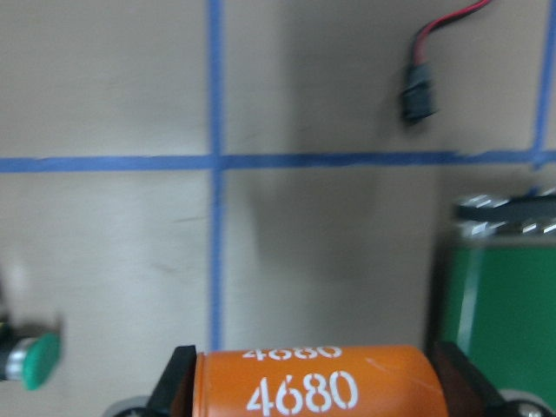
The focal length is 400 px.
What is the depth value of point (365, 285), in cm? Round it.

I'd estimate 31cm.

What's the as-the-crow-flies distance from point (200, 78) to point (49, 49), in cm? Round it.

Just about 10cm.

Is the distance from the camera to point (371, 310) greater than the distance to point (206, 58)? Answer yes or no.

Yes.

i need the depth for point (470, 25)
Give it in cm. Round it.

The depth is 28cm.

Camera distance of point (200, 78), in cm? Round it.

27cm.

